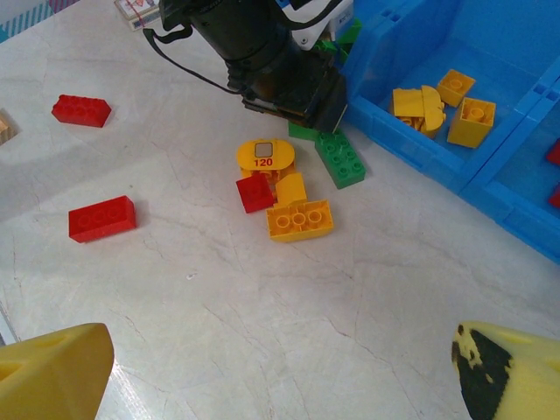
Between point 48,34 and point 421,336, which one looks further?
point 48,34

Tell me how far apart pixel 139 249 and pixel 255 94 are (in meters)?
0.20

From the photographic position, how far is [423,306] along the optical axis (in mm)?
319

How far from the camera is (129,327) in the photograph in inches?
13.01

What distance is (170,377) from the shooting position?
12.15 inches

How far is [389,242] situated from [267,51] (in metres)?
0.21

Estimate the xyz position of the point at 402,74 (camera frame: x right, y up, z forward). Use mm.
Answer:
(156, 168, 421)

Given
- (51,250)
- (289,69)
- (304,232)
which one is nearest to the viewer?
(289,69)

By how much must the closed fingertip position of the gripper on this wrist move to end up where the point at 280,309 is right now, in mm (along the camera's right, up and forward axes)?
(3, -58, 235)

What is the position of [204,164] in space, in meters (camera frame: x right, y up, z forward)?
(-0.084, 0.055, 0.406)

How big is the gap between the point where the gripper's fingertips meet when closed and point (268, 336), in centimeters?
23.9

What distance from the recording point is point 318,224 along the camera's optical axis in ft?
1.12

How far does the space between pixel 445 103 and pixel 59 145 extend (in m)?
0.48

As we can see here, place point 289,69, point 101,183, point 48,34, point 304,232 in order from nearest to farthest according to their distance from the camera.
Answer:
point 289,69
point 304,232
point 101,183
point 48,34

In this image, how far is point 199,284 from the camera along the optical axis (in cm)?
34.4

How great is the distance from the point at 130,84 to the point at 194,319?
33.8 cm

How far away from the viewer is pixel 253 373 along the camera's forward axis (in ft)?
1.00

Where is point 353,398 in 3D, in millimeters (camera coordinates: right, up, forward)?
(66, -159, 291)

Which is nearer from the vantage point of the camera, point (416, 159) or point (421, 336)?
point (421, 336)

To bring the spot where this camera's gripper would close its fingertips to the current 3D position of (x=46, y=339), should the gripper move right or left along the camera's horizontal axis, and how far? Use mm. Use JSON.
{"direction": "left", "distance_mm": 56}

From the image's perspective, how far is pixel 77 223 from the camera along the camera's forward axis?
35.7 centimetres

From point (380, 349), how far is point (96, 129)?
0.42 metres

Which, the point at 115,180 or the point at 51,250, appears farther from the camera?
the point at 115,180

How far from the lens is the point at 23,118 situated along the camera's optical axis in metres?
0.46

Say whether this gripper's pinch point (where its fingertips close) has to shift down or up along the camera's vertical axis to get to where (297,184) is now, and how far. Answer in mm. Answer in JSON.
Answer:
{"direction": "up", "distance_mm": 63}

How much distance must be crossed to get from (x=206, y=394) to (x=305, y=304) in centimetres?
11.8

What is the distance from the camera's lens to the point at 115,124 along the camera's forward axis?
444mm
